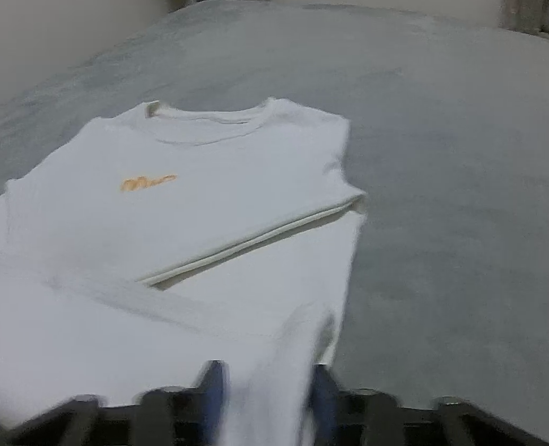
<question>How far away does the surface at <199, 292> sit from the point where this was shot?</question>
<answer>About 8.6 in from the camera.</answer>
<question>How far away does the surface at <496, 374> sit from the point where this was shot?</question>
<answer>About 6.5 in from the camera.</answer>
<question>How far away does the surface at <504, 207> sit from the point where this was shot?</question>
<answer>About 10.8 in from the camera.</answer>
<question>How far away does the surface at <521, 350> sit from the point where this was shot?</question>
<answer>About 6.8 in from the camera.</answer>
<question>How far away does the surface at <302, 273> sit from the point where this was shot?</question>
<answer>About 8.7 in from the camera.</answer>
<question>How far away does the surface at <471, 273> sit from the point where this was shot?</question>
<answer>About 8.7 in from the camera.</answer>
